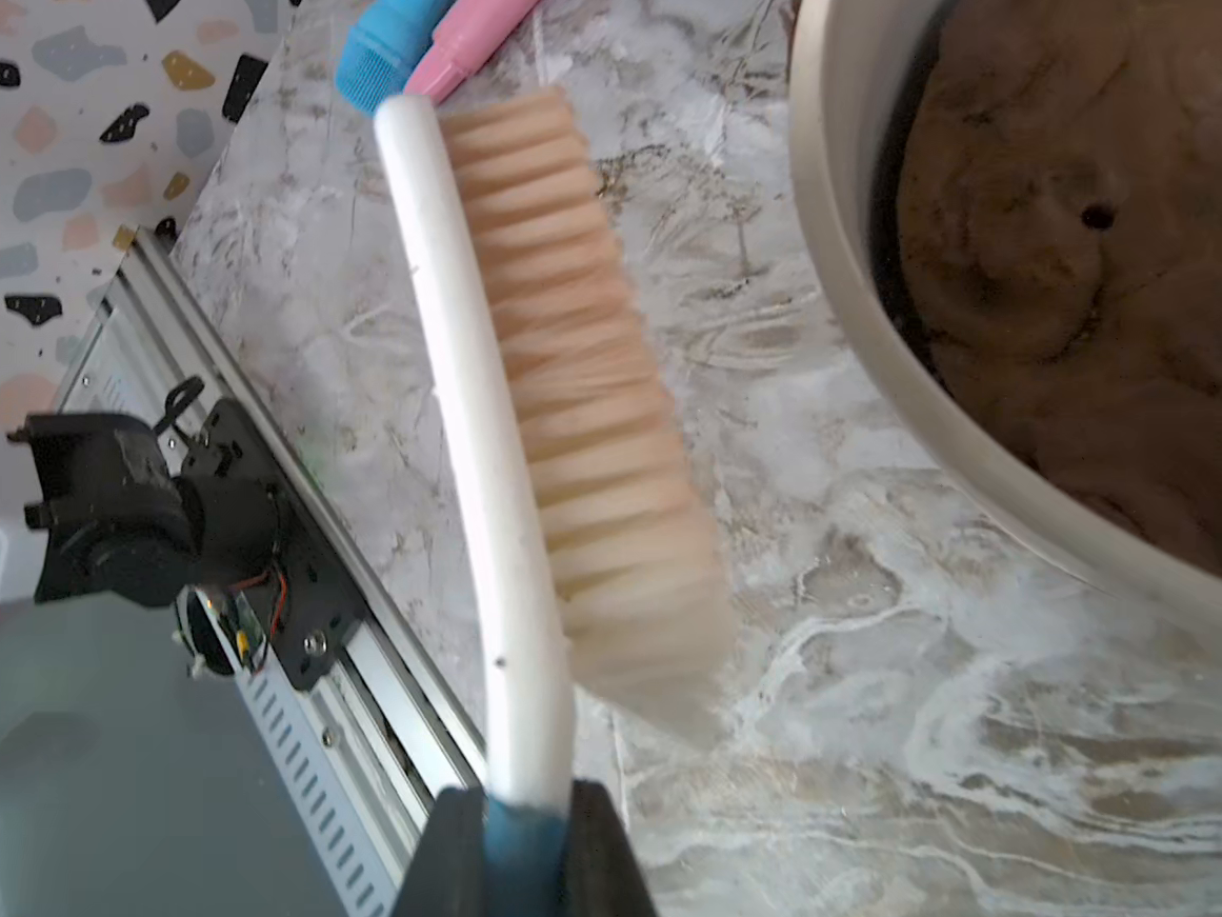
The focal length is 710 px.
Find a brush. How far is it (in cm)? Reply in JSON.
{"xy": [599, 578], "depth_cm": 9.2}
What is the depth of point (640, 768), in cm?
31.7
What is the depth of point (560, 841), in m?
0.08
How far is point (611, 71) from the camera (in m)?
0.38
